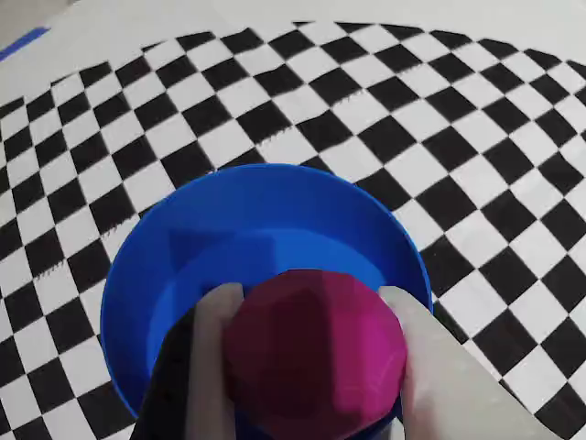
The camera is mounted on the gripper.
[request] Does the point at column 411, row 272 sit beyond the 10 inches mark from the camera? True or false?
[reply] false
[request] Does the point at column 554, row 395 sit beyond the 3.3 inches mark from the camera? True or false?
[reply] true
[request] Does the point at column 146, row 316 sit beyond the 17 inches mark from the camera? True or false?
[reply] false
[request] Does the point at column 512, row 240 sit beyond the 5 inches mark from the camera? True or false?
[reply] true
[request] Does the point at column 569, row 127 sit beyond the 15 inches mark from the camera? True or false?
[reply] false
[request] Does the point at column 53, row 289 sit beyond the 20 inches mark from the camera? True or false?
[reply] false
